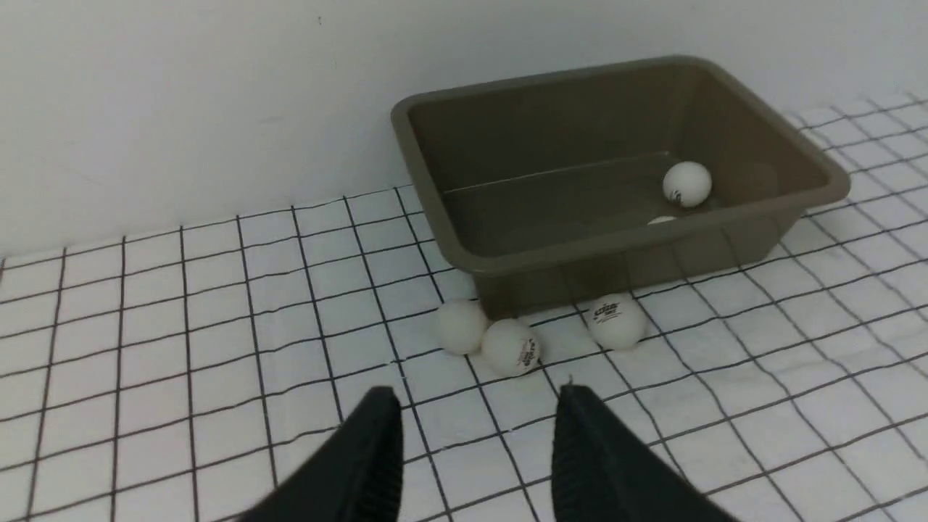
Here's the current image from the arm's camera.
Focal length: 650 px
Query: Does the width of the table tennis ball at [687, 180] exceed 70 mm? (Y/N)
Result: N
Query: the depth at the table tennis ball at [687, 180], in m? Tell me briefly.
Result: The table tennis ball at [687, 180] sits 0.557 m from the camera.
